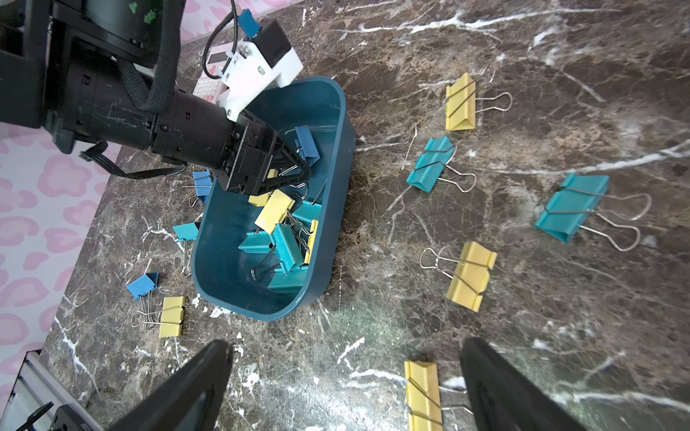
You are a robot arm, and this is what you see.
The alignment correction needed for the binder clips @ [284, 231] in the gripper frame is 7 cm left and 5 cm down.
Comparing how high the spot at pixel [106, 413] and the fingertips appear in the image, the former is lower.
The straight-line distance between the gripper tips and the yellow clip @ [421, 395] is 15 cm.
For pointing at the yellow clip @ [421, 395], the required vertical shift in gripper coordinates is down.
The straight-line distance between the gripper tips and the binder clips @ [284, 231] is 20 cm.
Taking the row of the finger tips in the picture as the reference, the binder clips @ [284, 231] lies above it.
